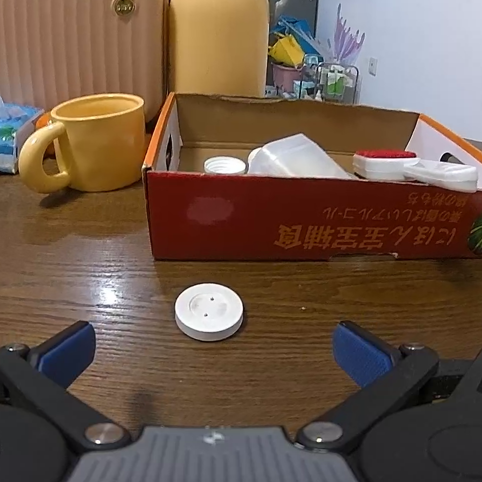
1. Quick one: depth of the white lid at (209, 310) in cm? Leave out the unit.
22
2. Which is at a greater distance from the camera, the red cardboard box or the white container at (295, 155)?
white container
3. So how far is the red cardboard box at (201, 216) from the white lid at (209, 310) in cm? Leave out the unit.
6
4. Can I get the width of the white lid at (209, 310) in cm? Leave out the unit.
4
5. Tell me the distance from the viewpoint to the yellow mug. [cm] Leave out the unit.
32
